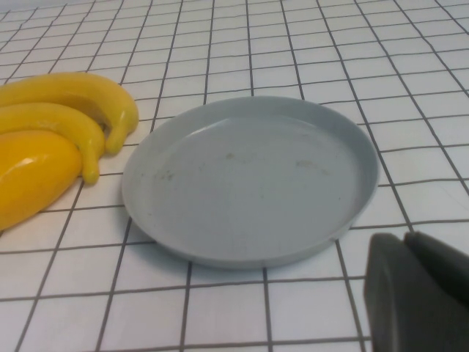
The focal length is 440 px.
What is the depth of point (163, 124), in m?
0.393
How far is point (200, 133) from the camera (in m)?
0.405
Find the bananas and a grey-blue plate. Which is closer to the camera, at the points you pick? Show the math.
Bananas: at (67, 92), depth ≈ 43.8 cm
Grey-blue plate: at (253, 180), depth ≈ 35.1 cm
Comparison: 35.1 < 43.8
Answer: grey-blue plate
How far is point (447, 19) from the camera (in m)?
0.530
